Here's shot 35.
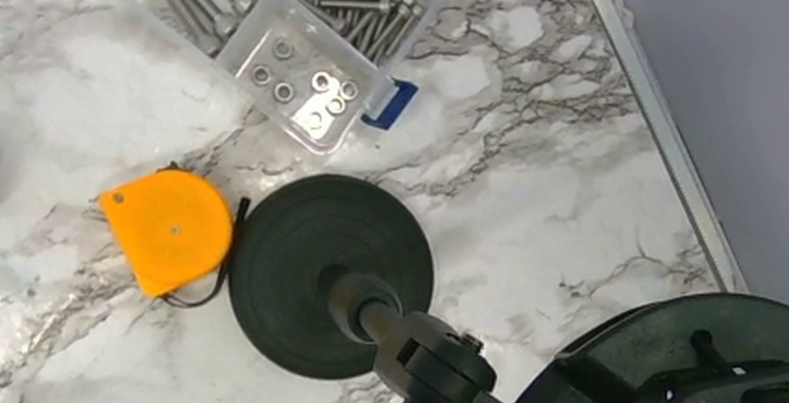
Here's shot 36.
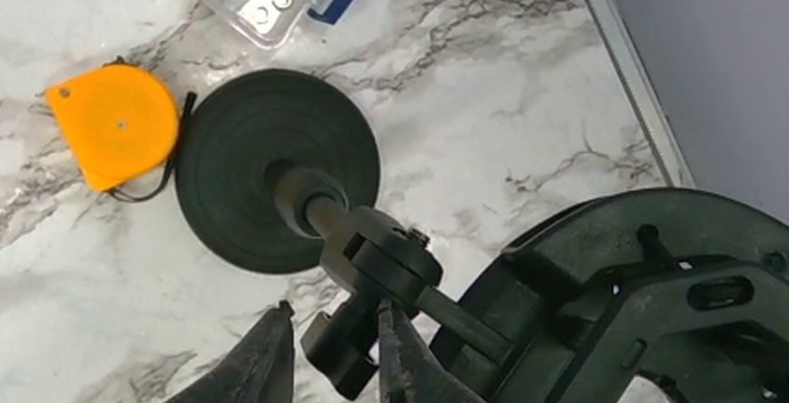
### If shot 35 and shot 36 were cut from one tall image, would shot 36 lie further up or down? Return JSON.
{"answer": "down"}

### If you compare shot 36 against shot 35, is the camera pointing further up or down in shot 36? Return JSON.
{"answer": "down"}

